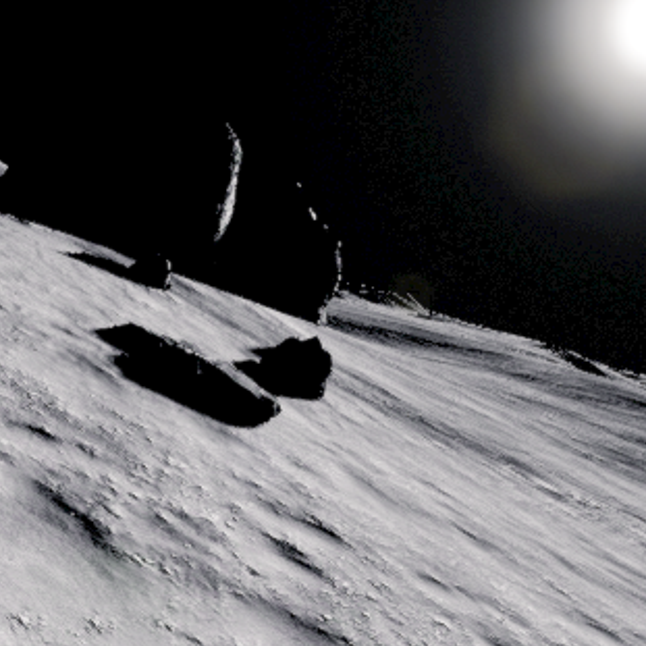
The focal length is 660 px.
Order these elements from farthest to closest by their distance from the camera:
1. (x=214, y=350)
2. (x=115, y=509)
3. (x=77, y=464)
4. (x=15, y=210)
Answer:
(x=15, y=210) > (x=214, y=350) > (x=77, y=464) > (x=115, y=509)

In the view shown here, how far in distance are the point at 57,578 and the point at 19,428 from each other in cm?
205

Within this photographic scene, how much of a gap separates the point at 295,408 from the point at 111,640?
9.63 m

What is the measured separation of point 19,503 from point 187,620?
1.33m

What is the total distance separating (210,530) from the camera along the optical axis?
523 cm

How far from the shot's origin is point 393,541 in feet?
24.7

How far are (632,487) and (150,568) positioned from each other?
89.3 ft

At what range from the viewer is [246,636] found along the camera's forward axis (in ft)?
13.0

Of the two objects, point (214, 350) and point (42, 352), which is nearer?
point (42, 352)

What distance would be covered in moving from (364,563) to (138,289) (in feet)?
41.8

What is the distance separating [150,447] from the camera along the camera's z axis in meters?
6.43

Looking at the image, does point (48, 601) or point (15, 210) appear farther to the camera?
point (15, 210)

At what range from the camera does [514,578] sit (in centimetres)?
842

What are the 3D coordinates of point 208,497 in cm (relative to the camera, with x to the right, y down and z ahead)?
(-102, 159, 591)

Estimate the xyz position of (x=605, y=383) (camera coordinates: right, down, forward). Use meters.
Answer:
(32.12, 7.12, 73.93)

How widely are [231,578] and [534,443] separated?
26240 mm

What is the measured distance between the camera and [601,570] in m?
11.9

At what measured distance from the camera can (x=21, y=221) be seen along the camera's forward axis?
1937cm

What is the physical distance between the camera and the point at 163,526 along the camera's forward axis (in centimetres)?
488

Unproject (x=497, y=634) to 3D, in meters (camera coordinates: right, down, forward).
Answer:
(1.70, 3.04, 6.19)

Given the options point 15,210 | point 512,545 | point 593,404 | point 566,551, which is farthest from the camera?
point 593,404

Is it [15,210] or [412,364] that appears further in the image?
[412,364]

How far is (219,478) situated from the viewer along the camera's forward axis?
6544mm
